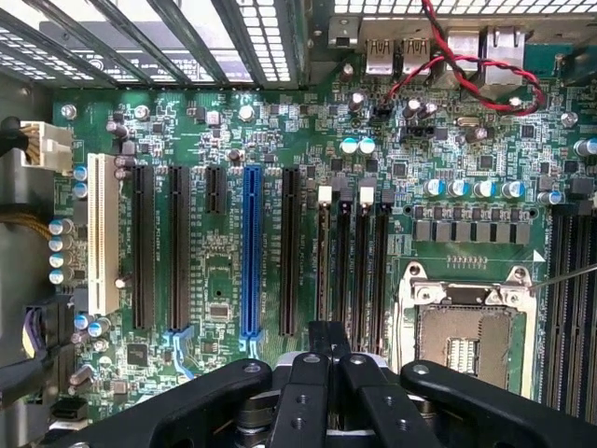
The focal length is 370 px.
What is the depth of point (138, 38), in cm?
14.3
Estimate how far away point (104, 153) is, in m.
0.203
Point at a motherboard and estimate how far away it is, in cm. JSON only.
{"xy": [239, 217], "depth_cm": 20.3}
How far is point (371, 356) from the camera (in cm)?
12.4
